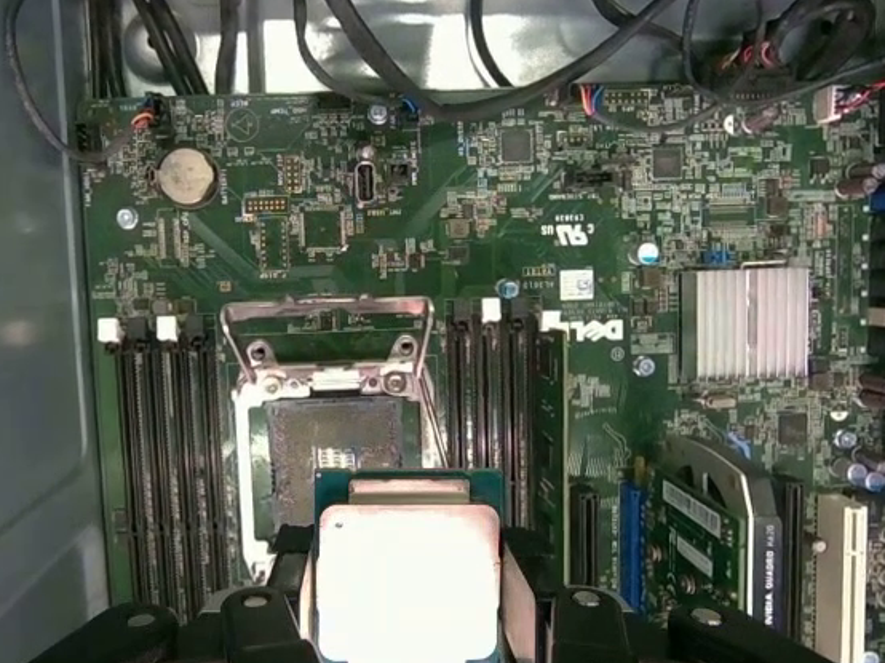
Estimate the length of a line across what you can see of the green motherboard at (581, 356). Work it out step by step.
True size ≈ 30.5 cm
Edges: (94, 355), (867, 358)
Apparent size = √((867 - 94)² + (358 - 355)²) = 773 px
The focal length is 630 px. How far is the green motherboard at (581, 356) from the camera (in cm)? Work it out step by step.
Distance = focal length × true size / apparent size = 630 × 30.5 / 773 = 24.9 cm
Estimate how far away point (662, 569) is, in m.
0.225
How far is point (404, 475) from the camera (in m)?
0.151
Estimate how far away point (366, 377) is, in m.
0.239
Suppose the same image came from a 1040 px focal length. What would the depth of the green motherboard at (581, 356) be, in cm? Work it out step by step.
Distance = focal length × true size / apparent size = 1040 × 30.5 / 773 = 41.0 cm
